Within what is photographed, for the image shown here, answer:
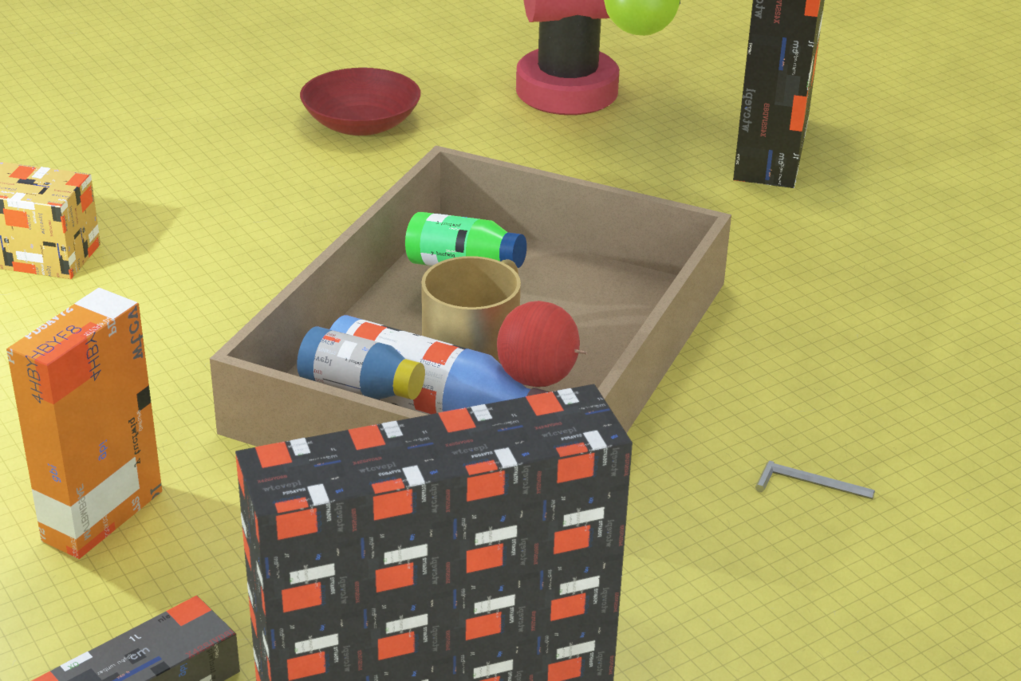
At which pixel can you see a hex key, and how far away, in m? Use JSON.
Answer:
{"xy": [810, 479], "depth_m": 1.316}

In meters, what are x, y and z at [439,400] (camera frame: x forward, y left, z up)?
(1.337, 0.057, -0.048)

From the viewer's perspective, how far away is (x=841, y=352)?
4.828 feet

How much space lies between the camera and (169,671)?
1089 millimetres

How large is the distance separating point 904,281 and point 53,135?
896mm

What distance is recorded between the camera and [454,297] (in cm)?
144.6

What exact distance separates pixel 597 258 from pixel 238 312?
343mm

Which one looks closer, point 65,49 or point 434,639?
point 434,639

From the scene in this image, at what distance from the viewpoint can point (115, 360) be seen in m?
1.191

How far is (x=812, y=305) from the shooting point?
1534mm

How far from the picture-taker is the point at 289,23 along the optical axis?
2027 millimetres

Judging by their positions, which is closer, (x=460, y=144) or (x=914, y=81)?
(x=460, y=144)

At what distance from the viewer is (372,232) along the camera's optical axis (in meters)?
1.511

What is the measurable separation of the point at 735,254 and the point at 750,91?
0.179 m

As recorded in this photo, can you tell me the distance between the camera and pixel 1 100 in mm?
1842

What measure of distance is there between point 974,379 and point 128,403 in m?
0.714

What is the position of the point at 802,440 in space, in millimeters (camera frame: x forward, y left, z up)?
(1365, -239, -82)

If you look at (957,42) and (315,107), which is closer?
(315,107)

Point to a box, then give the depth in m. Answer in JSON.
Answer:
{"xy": [86, 420], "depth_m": 1.184}
